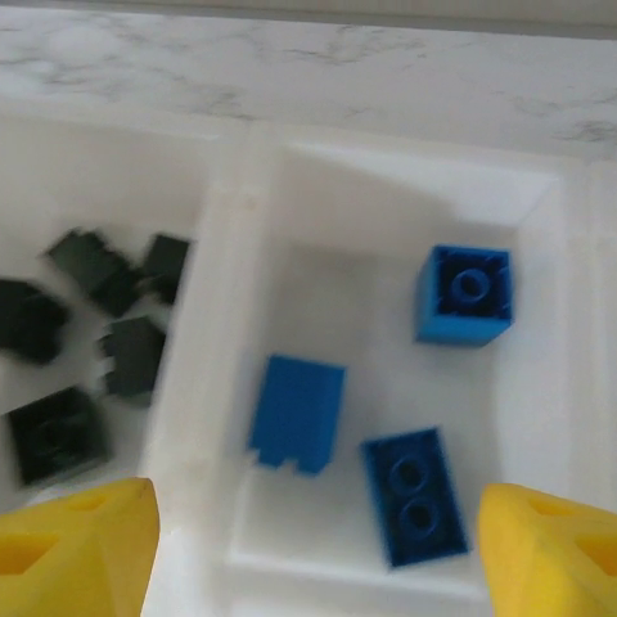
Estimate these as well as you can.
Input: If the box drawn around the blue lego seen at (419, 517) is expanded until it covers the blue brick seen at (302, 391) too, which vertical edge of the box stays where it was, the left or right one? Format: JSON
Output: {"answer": "right"}
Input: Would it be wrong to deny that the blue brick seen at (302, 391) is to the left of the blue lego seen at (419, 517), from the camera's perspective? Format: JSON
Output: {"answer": "yes"}
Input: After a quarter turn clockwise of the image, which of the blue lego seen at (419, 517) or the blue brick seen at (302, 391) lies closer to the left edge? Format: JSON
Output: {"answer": "the blue lego"}
